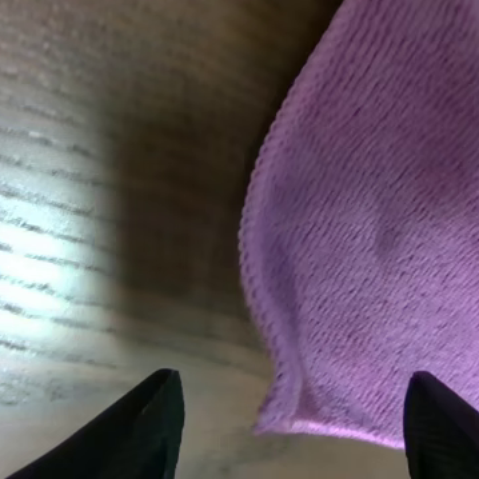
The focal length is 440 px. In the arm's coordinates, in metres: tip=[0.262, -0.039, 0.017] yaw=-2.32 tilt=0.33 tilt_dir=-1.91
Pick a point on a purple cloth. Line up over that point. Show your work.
Purple cloth: pixel (478, 234)
Spot straight below the gripper: (256, 328)
Error right in the picture ≈ 0.069 m
Error up in the picture ≈ 0.023 m
Picture right, in the arm's axes = (cos(yaw), sin(yaw)) = (cos(-2.32), sin(-2.32)) = (-0.681, -0.732)
Picture up, in the arm's axes = (-sin(yaw), cos(yaw)) = (0.732, -0.681)
Move = error right * picture right + error up * picture up = 0.069 * (-0.681, -0.732) + 0.023 * (0.732, -0.681) = (-0.030, -0.066) m
Target = tip + move = (0.262, -0.039) + (-0.030, -0.066) = (0.232, -0.105) m
Distance to move = sqrt((-0.030)^2 + (-0.066)^2) = 0.072 m
Already lined up (within 0.02 m)? 0.072 >= 0.02, so no
